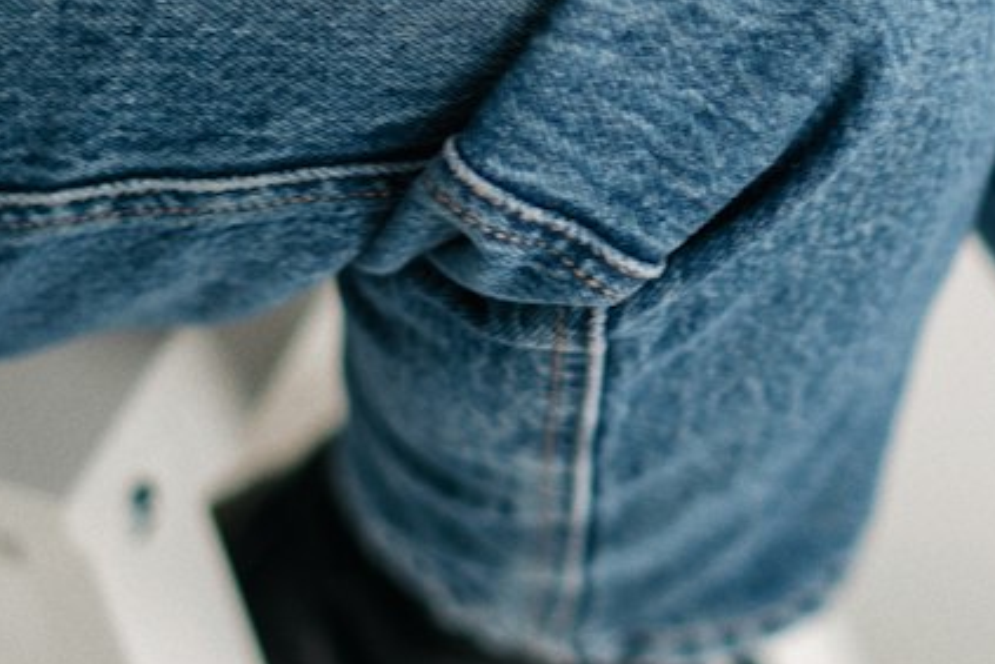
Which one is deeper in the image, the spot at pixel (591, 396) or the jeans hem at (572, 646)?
jeans hem at (572, 646)
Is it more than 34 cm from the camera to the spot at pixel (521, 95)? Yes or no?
Yes
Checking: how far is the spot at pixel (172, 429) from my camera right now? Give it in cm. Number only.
90.1
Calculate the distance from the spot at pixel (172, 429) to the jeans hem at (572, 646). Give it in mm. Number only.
116
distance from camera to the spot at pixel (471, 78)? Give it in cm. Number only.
76.2
